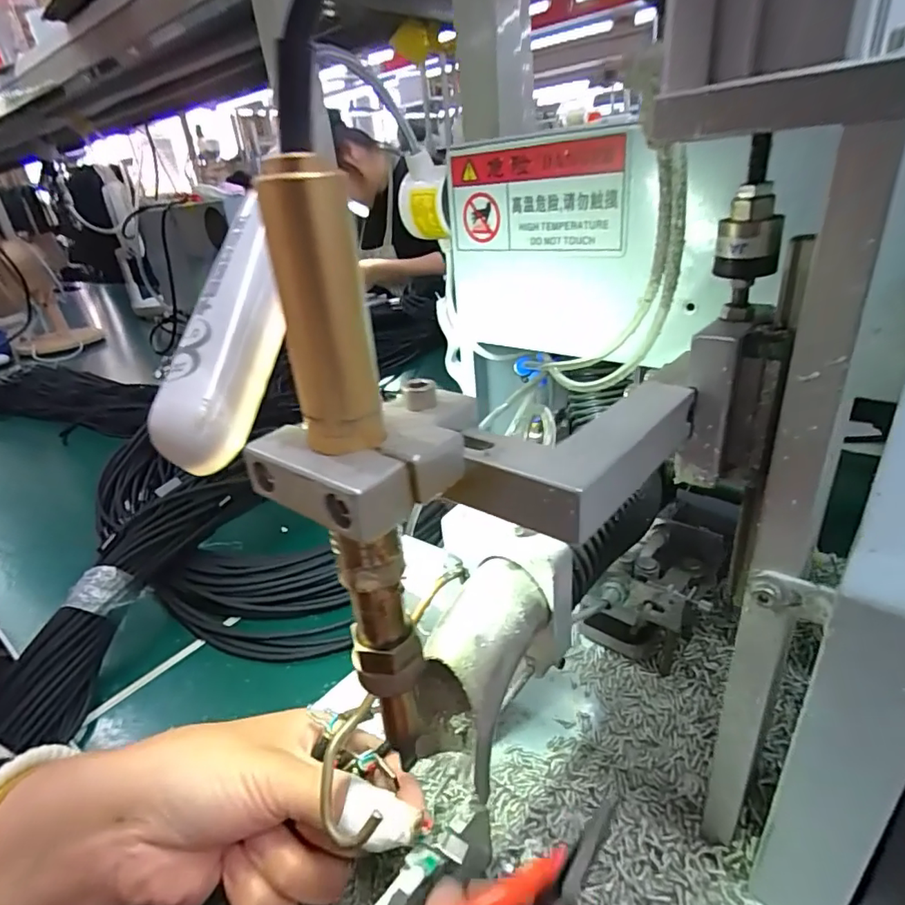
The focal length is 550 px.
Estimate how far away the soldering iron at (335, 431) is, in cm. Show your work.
Opposite edges: (293, 153), (412, 758)
Real span across the view ≈ 14.9 cm
Span in the image = sqrt((412 - 293)^2 + (758 - 153)^2) = 617 px
Depth = focal length * real span / span in the image = 550 * 14.9 / 617 = 13.3 cm
